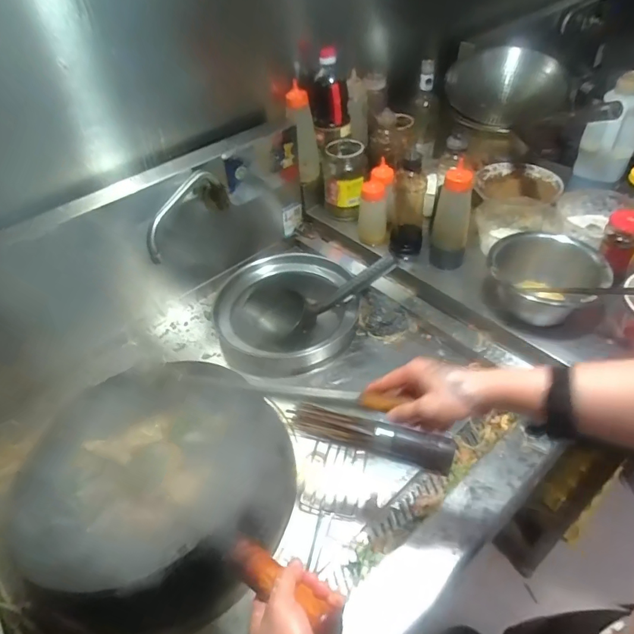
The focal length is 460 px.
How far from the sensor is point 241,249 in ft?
3.765

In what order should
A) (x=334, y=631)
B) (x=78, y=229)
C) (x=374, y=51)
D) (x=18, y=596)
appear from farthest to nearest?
1. (x=374, y=51)
2. (x=78, y=229)
3. (x=18, y=596)
4. (x=334, y=631)

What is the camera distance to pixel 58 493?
625 millimetres

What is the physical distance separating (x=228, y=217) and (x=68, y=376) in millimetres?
485

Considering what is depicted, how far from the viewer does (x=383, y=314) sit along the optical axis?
0.963 meters

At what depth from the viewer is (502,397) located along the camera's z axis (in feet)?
1.526

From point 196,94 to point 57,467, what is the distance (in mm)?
1175

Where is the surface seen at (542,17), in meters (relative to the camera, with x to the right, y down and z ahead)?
(0.706, -0.939, 1.440)

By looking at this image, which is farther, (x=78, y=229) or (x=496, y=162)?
(x=496, y=162)

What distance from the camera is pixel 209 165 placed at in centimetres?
90.2

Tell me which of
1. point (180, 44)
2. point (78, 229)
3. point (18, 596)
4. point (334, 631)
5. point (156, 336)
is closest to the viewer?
point (334, 631)

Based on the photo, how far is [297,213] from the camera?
3.734 feet

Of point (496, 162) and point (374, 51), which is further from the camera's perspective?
point (374, 51)

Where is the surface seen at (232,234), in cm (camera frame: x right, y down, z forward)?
(-20.5, -20.0, 111.3)

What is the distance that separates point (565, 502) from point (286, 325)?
2.725 ft

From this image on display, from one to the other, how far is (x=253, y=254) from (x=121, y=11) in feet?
2.479

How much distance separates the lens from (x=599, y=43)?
1.766m

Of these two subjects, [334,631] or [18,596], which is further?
[18,596]

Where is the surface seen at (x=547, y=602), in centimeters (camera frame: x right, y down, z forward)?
(63.2, 78.2, 125.9)

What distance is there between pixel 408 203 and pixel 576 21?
1225 mm

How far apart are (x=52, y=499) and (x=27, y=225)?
49.9 centimetres

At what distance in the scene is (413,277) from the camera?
3.169ft

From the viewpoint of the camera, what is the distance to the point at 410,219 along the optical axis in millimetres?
973
